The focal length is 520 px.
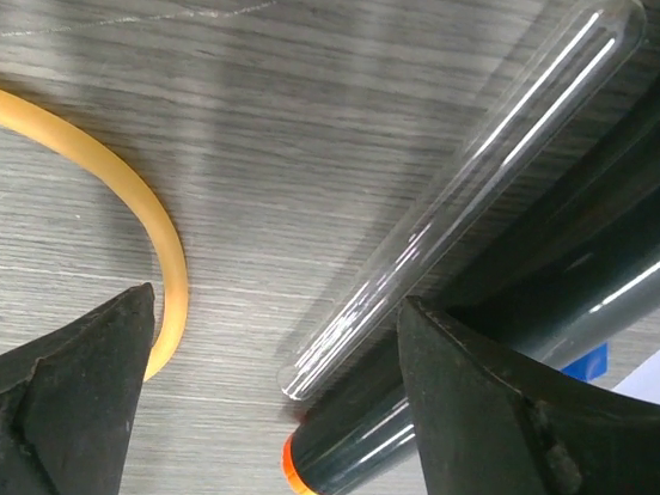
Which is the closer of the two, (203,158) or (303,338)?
(203,158)

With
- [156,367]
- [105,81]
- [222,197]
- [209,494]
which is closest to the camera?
[105,81]

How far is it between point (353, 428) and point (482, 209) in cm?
8.6

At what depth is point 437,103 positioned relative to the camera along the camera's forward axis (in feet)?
0.408

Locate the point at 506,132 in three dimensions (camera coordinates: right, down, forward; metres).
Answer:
(0.043, -0.029, 0.132)

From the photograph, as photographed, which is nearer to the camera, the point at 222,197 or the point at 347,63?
the point at 347,63

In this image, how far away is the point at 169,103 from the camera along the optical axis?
0.116m

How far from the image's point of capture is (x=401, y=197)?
0.144 metres

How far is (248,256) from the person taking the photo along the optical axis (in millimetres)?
153

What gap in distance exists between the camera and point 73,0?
0.098 m

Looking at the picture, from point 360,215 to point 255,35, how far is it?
5.8 cm

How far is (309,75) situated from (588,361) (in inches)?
5.71

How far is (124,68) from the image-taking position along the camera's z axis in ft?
0.359

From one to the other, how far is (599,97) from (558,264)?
41 mm

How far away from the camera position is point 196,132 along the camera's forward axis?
122 millimetres

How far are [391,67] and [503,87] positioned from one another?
0.027 meters

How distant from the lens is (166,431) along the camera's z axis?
223 mm

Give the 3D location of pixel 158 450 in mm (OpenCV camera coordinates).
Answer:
(-81, 95, 236)

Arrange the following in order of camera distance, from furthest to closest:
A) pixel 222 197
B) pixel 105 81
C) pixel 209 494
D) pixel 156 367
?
pixel 209 494
pixel 156 367
pixel 222 197
pixel 105 81

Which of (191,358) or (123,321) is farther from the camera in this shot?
(191,358)

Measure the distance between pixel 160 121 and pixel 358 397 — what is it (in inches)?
4.39

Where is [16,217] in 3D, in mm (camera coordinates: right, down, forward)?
(-86, -8, 134)

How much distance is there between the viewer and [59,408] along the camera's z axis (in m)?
0.084
